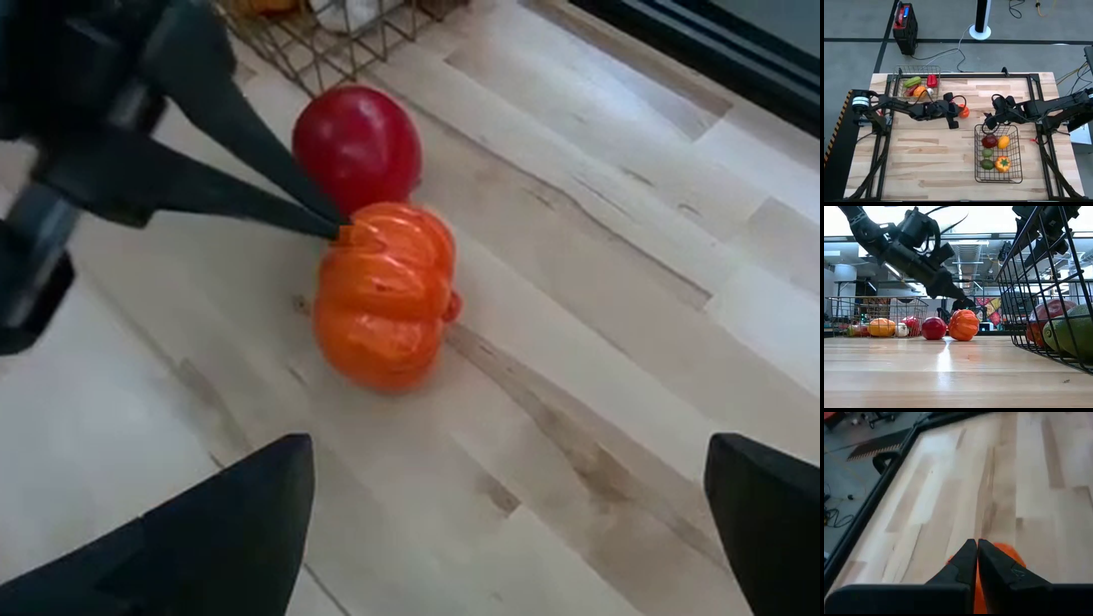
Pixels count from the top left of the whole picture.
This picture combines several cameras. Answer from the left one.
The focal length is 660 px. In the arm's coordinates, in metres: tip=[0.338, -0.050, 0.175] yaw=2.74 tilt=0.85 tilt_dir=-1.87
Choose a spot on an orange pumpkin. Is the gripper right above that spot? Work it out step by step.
Orange pumpkin: at (385, 295)
Spot straight below the gripper: (541, 609)
Offset right in the picture: about -0.057 m
Offset up in the picture: about 0.115 m
Picture right, in the arm's axes = (cos(yaw), sin(yaw)) = (cos(2.74), sin(2.74)) = (-0.920, 0.391)
Picture up, in the arm's axes = (-sin(yaw), cos(yaw)) = (-0.391, -0.920)
Move = offset right * picture right + offset up * picture up = -0.057 * (-0.920, 0.391) + 0.115 * (-0.391, -0.920) = (0.007, -0.128) m
Goal = tip + move = (0.338, -0.050) + (0.007, -0.128) = (0.345, -0.178) m
Distance to move = sqrt(0.007^2 + (-0.128)^2) = 0.128 m
Lined up (within 0.02 m)? 0.128 >= 0.02, so no
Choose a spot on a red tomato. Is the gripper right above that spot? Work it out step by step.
Red tomato: at (358, 141)
Spot straight below the gripper: (541, 609)
Offset right in the picture: about -0.079 m
Offset up in the picture: about 0.211 m
Picture right, in the arm's axes = (cos(yaw), sin(yaw)) = (cos(2.74), sin(2.74)) = (-0.920, 0.391)
Picture up, in the arm's axes = (-sin(yaw), cos(yaw)) = (-0.391, -0.920)
Move = offset right * picture right + offset up * picture up = -0.079 * (-0.920, 0.391) + 0.211 * (-0.391, -0.920) = (-0.010, -0.225) m
Goal = tip + move = (0.338, -0.050) + (-0.010, -0.225) = (0.328, -0.275) m
Distance to move = sqrt((-0.010)^2 + (-0.225)^2) = 0.225 m
Lined up (within 0.02 m)? 0.225 >= 0.02, so no
